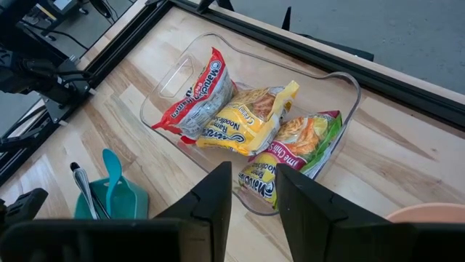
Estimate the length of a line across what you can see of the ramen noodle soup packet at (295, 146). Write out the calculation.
Real size ≈ 11.4 cm
Endpoints: (255, 193), (327, 111)
Size in the image = √((327 - 255)² + (193 - 111)²) = 109 px
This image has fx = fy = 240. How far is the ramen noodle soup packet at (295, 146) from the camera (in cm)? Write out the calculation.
Depth = focal length × real size / size in the image = 240 × 11.4 / 109 = 25.1 cm
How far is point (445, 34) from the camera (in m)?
1.177
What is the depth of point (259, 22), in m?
0.471
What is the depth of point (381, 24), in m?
1.345
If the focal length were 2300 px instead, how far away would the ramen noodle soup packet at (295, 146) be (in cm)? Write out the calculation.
Depth = focal length × real size / size in the image = 2300 × 11.4 / 109 = 240.6 cm
